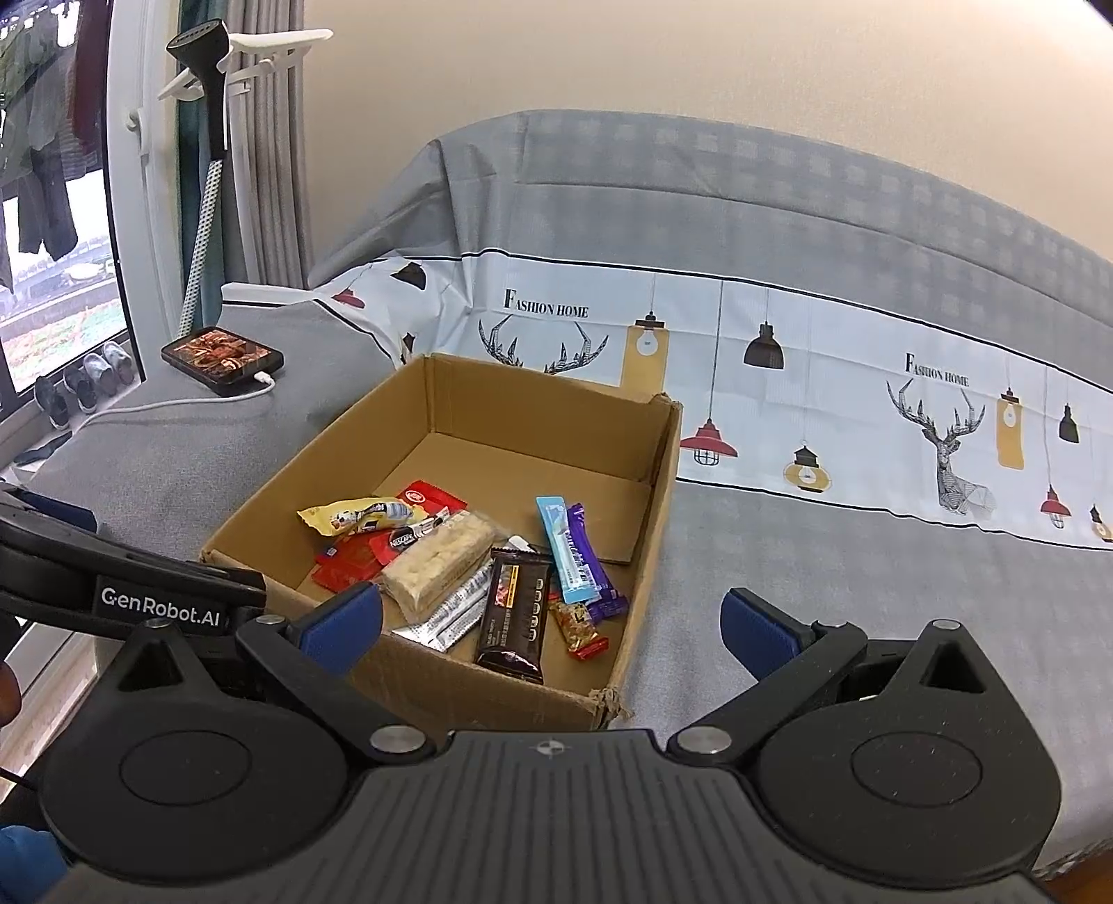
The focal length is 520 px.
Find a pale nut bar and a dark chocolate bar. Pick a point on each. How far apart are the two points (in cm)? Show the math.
Pale nut bar: pixel (439, 564), depth ~ 40.2 cm
Dark chocolate bar: pixel (515, 612), depth ~ 37.7 cm
Gap across the image ~ 7.0 cm
Depth gap = 40.2 - 37.7 = 2.5 cm
Straight-line distance = sqrt(gap across the image**2 + depth gap**2) = sqrt(7.0**2 + 2.5**2) = 7.4 cm
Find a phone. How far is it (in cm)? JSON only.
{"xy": [223, 359], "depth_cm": 43.2}
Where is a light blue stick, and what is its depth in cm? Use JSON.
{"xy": [567, 550], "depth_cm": 42.3}
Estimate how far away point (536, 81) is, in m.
0.740
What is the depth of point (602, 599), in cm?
40.1
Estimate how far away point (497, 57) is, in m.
0.730
